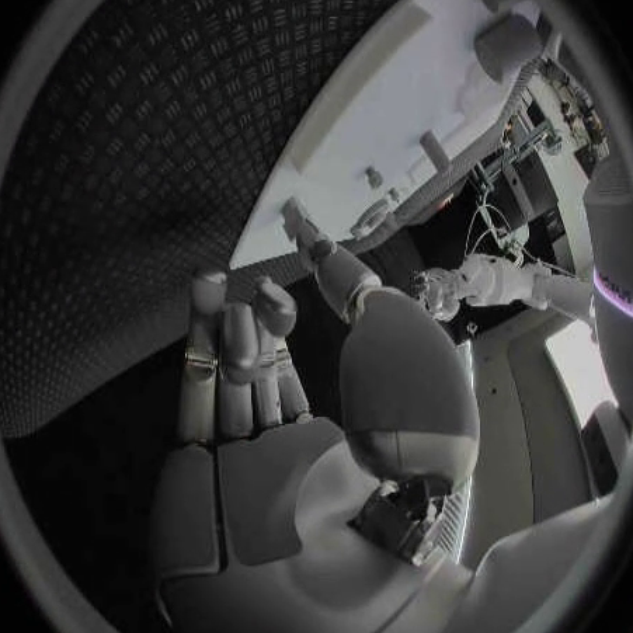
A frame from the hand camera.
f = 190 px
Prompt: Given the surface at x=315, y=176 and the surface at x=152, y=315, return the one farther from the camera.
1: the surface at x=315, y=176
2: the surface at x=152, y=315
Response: 2

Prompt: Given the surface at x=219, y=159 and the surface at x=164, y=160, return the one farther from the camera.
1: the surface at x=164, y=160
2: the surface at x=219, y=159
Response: 2

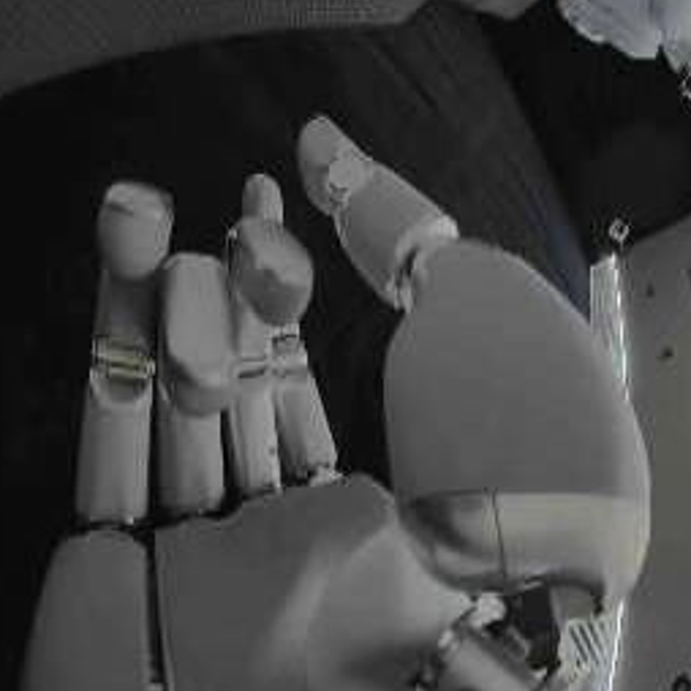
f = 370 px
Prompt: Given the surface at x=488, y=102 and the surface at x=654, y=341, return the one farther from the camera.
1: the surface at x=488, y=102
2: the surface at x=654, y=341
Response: 2

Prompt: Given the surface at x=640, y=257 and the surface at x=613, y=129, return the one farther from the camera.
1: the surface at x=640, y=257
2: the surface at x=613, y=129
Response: 1

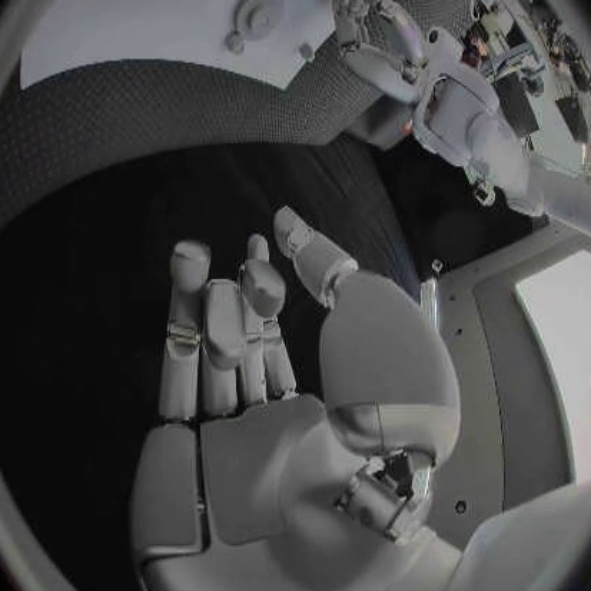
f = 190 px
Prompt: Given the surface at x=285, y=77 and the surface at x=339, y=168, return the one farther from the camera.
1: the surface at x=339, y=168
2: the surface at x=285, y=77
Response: 1

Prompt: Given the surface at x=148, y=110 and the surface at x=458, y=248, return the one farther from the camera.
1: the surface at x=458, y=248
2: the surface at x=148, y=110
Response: 1

